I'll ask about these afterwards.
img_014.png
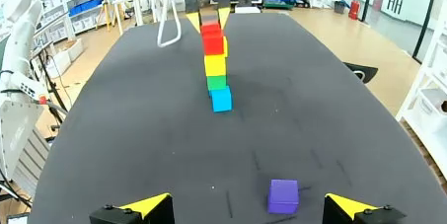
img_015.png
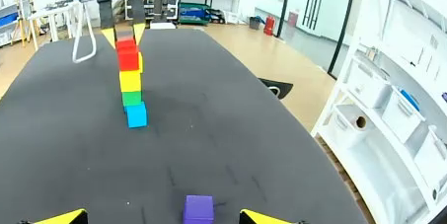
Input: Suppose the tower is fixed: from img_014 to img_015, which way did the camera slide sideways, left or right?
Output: right
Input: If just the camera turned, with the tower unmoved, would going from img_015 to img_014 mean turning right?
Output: no
